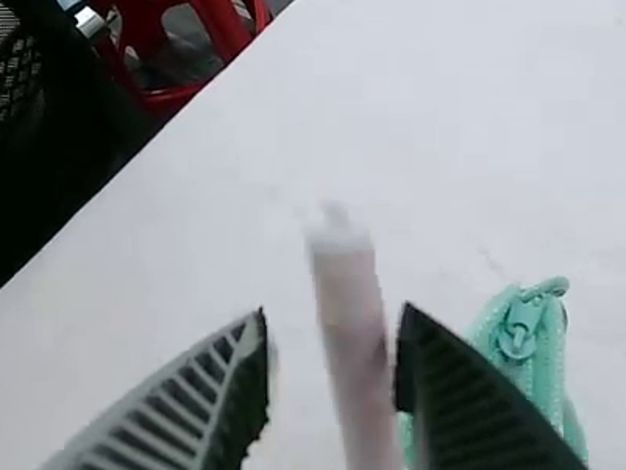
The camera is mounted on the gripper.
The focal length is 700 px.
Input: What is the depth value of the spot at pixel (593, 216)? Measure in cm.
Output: Its depth is about 42.3 centimetres.
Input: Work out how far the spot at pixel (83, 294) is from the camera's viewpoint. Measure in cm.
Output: 50.0 centimetres from the camera.
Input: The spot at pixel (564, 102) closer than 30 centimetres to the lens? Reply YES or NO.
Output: NO
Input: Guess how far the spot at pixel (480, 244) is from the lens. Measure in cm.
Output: That's 43.4 centimetres.
